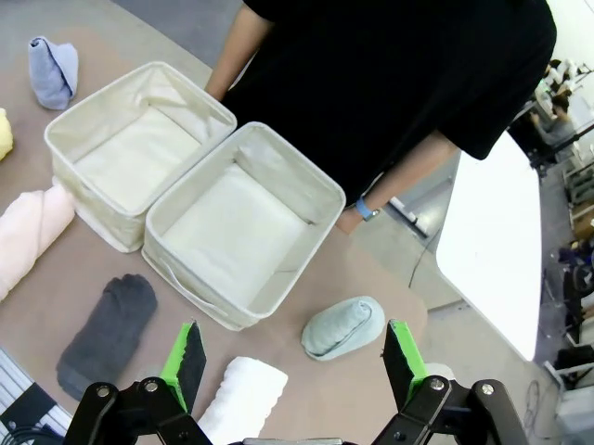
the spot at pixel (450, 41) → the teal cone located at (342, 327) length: 0.45 m
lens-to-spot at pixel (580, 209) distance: 3.61 m
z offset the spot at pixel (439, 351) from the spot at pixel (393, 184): 1.25 m
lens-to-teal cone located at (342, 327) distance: 0.47 m
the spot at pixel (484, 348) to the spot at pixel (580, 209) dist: 3.26 m
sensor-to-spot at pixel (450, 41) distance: 0.40 m
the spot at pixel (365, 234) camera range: 1.98 m
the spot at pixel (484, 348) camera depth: 2.15 m
